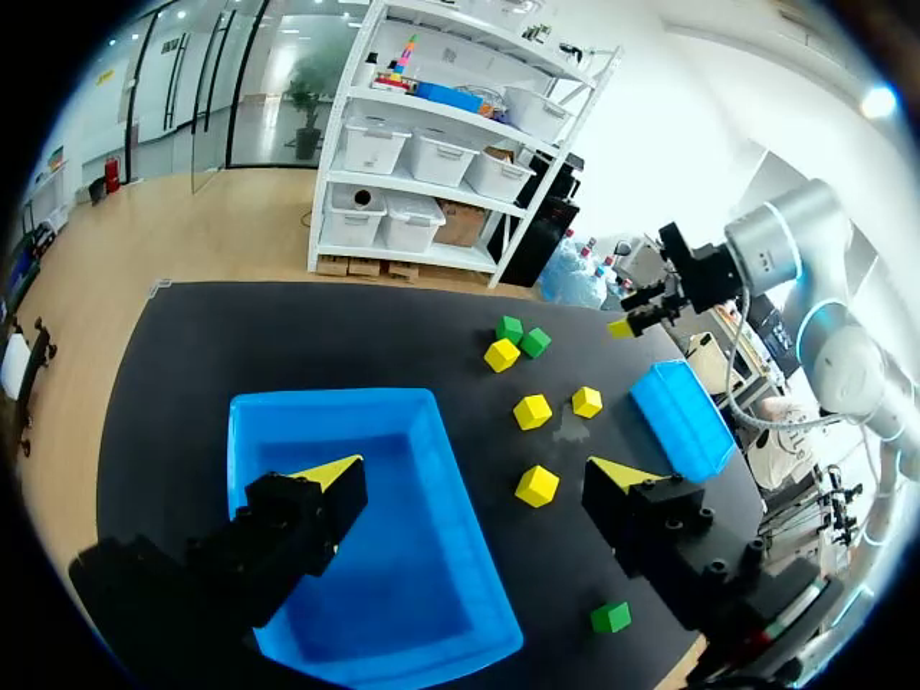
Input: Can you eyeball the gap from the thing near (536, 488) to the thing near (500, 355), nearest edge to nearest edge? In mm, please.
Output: 140 mm
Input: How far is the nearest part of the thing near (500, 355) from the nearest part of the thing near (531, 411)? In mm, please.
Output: 53 mm
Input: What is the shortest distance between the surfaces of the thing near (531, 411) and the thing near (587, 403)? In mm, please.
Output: 72 mm
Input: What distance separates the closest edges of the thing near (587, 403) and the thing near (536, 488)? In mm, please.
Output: 132 mm
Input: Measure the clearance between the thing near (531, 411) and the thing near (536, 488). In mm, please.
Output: 59 mm
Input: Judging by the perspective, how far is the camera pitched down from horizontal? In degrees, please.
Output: 43°
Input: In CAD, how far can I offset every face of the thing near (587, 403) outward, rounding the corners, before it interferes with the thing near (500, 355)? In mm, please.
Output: 104 mm
